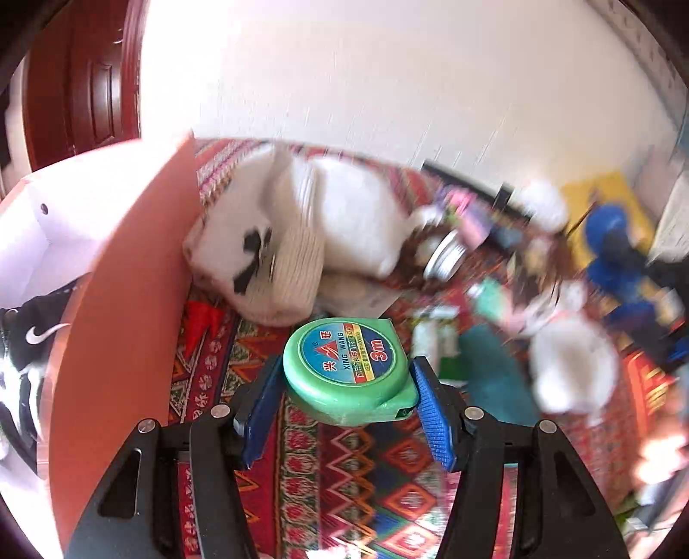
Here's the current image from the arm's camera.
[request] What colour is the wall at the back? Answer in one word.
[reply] White
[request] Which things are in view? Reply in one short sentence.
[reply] There is a tape measure, a gripper, a patterned cloth, a container with dark fabric bearing a white swoosh, cream fabric items and assorted clutter.
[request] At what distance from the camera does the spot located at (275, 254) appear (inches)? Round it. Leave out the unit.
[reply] 9
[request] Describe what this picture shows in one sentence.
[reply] A gripper holds a green tape measure above a patterned cloth scattered with assorted items, beside an open container.
